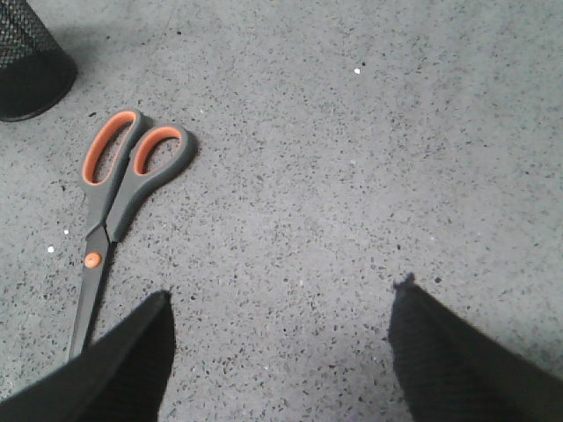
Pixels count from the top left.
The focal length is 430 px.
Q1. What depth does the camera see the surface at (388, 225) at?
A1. Roughly 25.6 centimeters

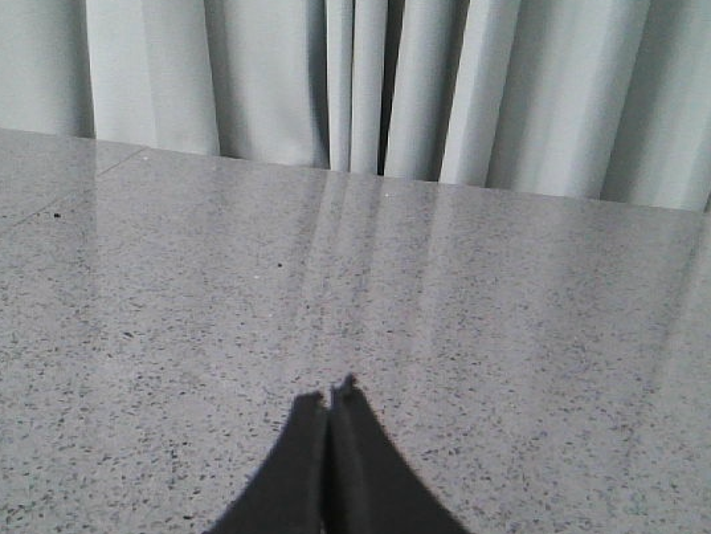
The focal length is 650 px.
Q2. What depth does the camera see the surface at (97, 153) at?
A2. Roughly 62.2 centimeters

